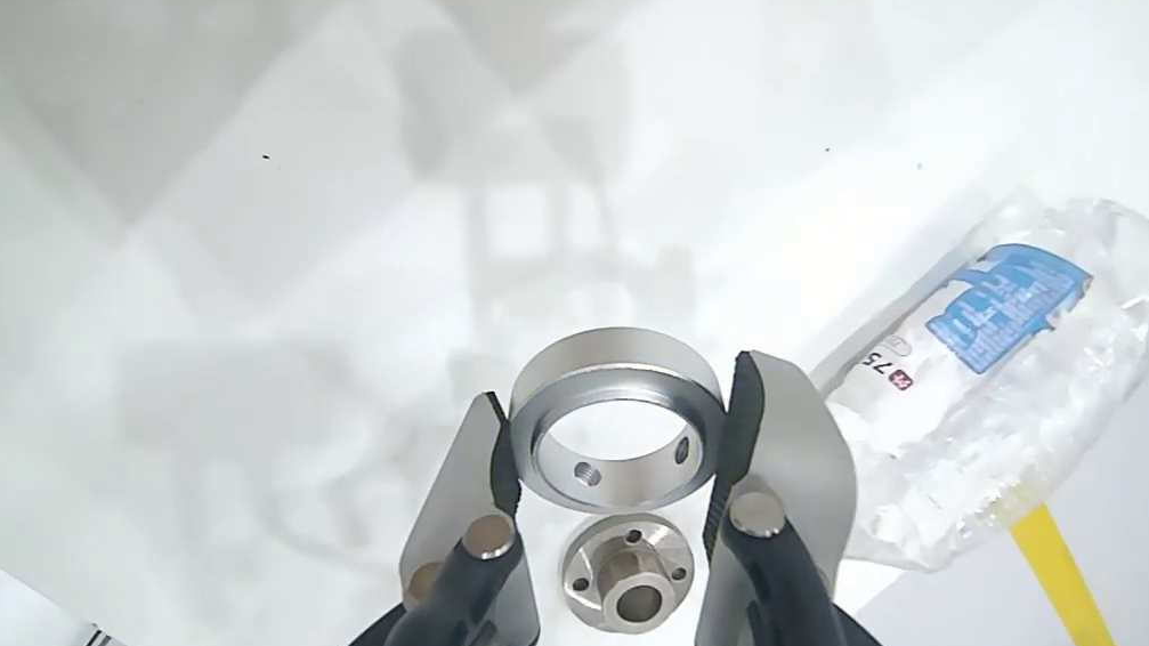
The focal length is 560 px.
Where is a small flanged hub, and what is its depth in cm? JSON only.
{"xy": [624, 576], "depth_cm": 20.7}
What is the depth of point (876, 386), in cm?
19.4
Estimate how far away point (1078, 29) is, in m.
0.195
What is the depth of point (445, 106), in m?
0.163
